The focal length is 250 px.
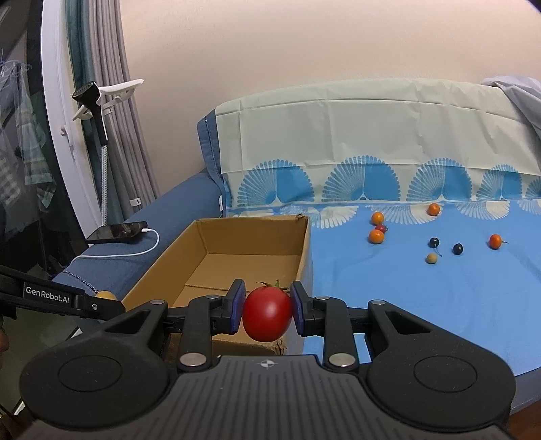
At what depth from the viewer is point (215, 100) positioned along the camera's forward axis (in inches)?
37.91

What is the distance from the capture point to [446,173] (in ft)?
2.28

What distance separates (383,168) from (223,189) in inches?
21.99

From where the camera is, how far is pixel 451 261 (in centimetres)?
48.2

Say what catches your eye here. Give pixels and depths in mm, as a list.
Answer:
- red tomato [267,312]: 118 mm
- blue sheet [422,298]: 420 mm

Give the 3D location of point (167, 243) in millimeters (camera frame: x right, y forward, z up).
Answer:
(-236, 559, -39)

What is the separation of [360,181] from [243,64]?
64.7 cm

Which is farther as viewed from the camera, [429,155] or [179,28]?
[179,28]

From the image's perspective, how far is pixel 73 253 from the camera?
133.7cm

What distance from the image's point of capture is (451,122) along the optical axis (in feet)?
2.11

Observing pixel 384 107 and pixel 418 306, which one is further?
pixel 384 107

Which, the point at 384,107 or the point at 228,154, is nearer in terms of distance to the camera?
the point at 384,107

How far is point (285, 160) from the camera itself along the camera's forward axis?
0.83 m

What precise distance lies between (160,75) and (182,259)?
0.93 meters

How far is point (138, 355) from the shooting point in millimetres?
54

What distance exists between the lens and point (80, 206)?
3.283 feet

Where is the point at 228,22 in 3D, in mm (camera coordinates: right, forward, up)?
(-162, 780, 839)

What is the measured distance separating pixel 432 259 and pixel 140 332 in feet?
1.97
